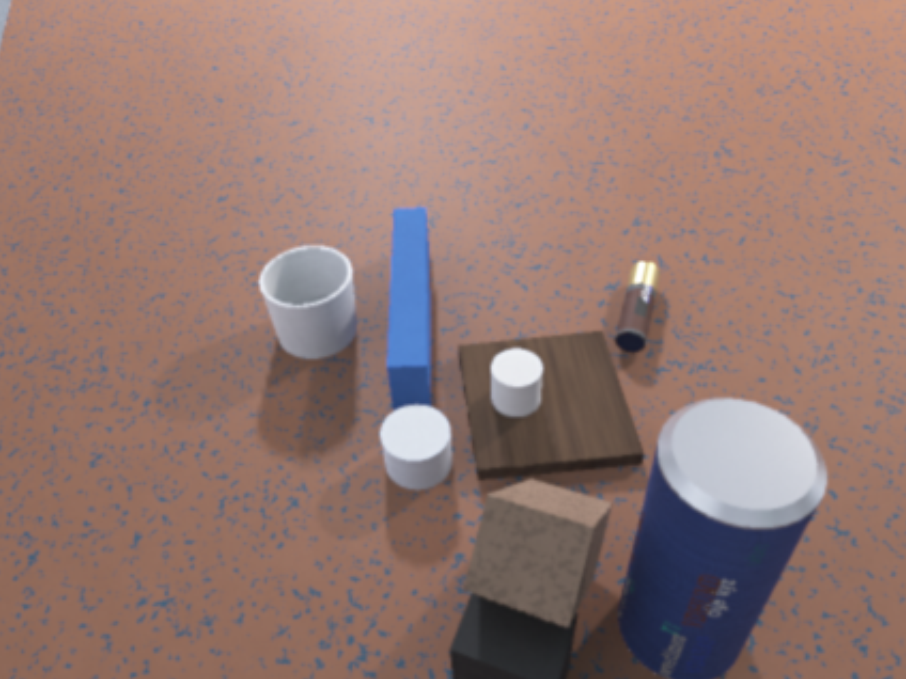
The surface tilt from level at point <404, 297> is 0 deg.
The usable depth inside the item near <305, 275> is 4.0 cm.
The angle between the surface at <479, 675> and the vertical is 0 deg.
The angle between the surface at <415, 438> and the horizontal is 0 deg.
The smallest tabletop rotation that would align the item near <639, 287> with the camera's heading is 19 deg.
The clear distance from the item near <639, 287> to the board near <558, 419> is 0.6 cm.
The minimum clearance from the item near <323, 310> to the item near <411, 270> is 2.4 cm.
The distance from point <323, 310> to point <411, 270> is 6.2 cm.
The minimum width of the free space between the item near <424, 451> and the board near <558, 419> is 1.2 cm.
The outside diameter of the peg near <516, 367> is 2.7 cm.
